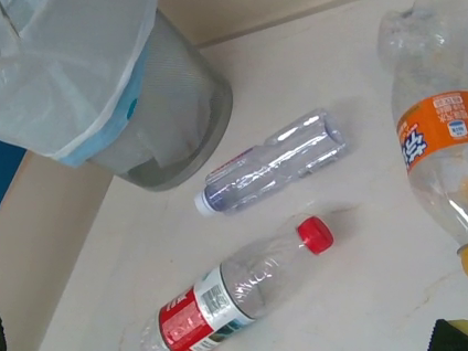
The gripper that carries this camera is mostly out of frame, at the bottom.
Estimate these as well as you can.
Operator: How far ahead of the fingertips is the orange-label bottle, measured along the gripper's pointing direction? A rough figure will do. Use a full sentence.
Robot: Along the tool axis, the orange-label bottle sits beyond the tool tip by 9 inches.
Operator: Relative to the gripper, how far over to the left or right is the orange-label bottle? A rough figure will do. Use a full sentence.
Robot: I need to move sideways to line up with the orange-label bottle, and the move is 7 inches right.
